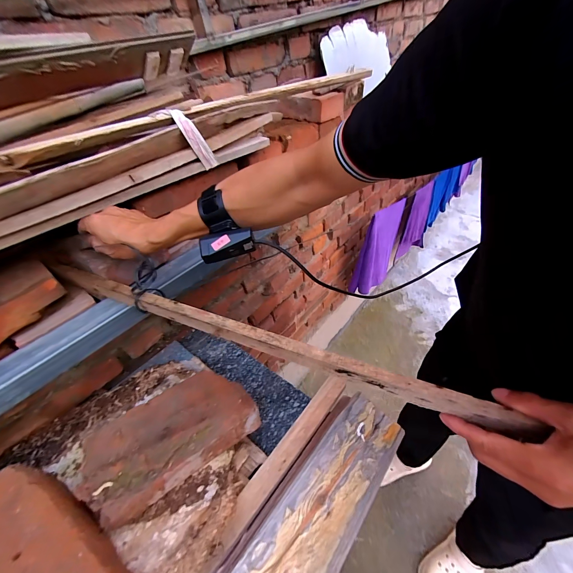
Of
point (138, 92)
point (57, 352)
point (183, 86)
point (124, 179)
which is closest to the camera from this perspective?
point (57, 352)

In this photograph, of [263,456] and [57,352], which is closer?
[57,352]

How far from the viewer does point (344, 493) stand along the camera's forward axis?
1.168ft

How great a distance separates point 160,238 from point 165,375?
263 mm

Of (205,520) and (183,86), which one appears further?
(183,86)

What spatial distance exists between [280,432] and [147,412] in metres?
0.211

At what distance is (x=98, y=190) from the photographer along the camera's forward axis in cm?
37.5

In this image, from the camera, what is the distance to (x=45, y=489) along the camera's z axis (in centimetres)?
30.8

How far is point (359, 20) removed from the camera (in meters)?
0.978

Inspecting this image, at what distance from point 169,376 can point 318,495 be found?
301 mm

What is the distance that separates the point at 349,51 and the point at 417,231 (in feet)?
2.817

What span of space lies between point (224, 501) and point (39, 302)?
374 mm

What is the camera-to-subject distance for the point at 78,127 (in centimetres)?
45.5

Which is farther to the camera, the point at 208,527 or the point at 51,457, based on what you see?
the point at 51,457

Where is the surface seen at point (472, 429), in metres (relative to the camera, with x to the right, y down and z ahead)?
(0.173, 0.133, 0.248)

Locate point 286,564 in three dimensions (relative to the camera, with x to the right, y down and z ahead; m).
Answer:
(0.000, 0.321, 0.308)

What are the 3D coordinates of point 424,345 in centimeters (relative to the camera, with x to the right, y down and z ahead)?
(74.5, 31.6, 143.6)

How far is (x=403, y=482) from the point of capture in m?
1.016

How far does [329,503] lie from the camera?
0.347 metres

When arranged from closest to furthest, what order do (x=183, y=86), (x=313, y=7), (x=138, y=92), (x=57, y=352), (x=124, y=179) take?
(x=57, y=352)
(x=124, y=179)
(x=138, y=92)
(x=183, y=86)
(x=313, y=7)

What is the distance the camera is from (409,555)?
0.873 m

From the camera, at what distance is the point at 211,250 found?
1.110 feet

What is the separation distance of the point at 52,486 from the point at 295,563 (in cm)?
30.3
